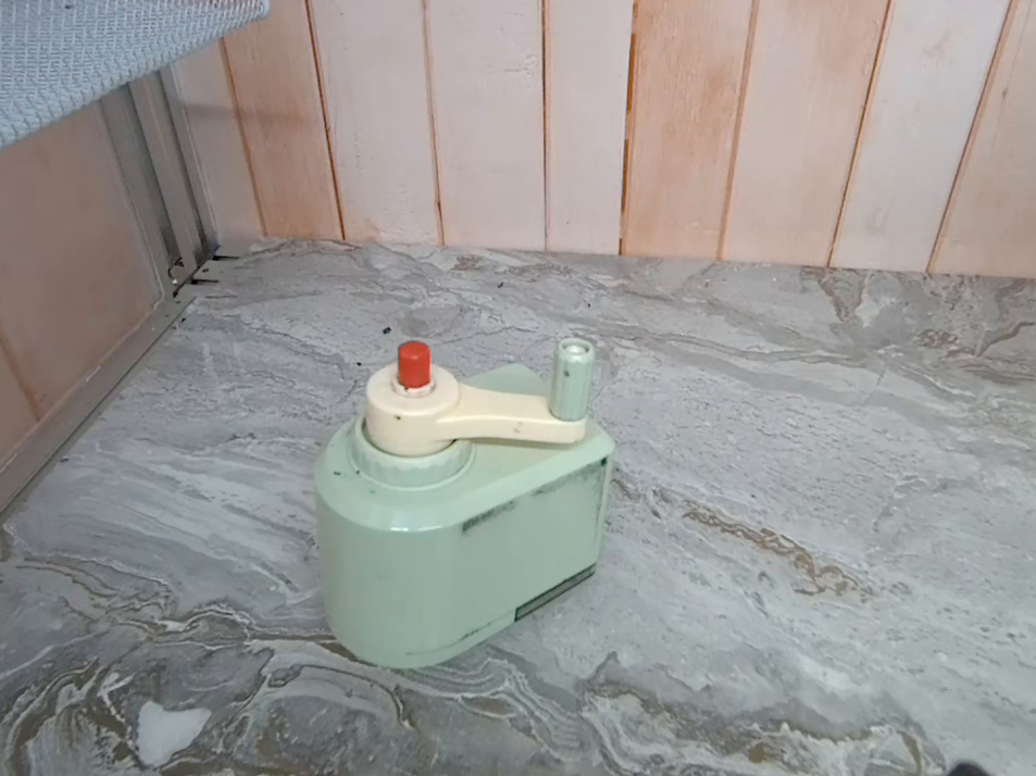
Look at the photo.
[request] Measured side to side, is the green crank sharpener larger than 10 cm? Reply YES or NO.
[reply] NO.
[request] I'd like to know the distance between the red lid at x=414, y=358 and the green crank sharpener at x=465, y=471.
[reply] Approx. 3.3 cm.
[request] Please tell me the depth of the green crank sharpener as seen from the camera.
[reply] Approx. 20.3 cm.
